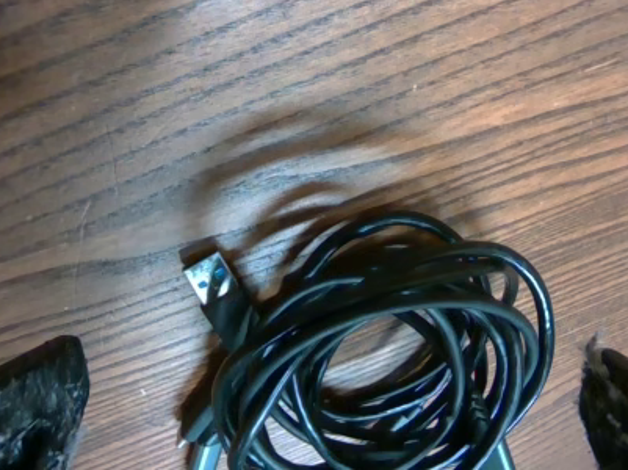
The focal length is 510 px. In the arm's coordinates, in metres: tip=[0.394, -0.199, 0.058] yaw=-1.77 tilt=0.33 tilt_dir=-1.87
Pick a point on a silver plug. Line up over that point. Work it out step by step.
Silver plug: pixel (207, 278)
Spot straight below the gripper: (266, 202)
Gap right in the picture ~ -0.020 m
Gap up in the picture ~ -0.018 m
Picture right, in the arm's axes = (cos(yaw), sin(yaw)) = (cos(-1.77), sin(-1.77)) = (-0.198, -0.980)
Picture up, in the arm's axes = (-sin(yaw), cos(yaw)) = (0.980, -0.198)
Move = gap right * picture right + gap up * picture up = -0.020 * (-0.198, -0.980) + (-0.018) * (0.980, -0.198) = (-0.014, 0.023) m
New position = tip + move = (0.394, -0.199) + (-0.014, 0.023) = (0.380, -0.176) m
Length of the move = sqrt((-0.014)**2 + 0.023**2) = 0.027 m
Lined up before moving (within 0.02 m)? 0.027 >= 0.02, so no
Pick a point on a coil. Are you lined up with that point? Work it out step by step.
Coil: pixel (386, 353)
Spot straight below the gripper: (266, 202)
Gap right in the picture ~ 0.044 m
Gap up in the picture ~ -0.078 m
Picture right, in the arm's axes = (cos(yaw), sin(yaw)) = (cos(-1.77), sin(-1.77)) = (-0.198, -0.980)
Picture up, in the arm's axes = (-sin(yaw), cos(yaw)) = (0.980, -0.198)
Move = gap right * picture right + gap up * picture up = 0.044 * (-0.198, -0.980) + (-0.078) * (0.980, -0.198) = (-0.085, -0.028) m
New position = tip + move = (0.394, -0.199) + (-0.085, -0.028) = (0.309, -0.227) m
Length of the move = sqrt((-0.085)**2 + (-0.028)**2) = 0.089 m
Lined up (within 0.02 m)? 0.089 >= 0.02, so no
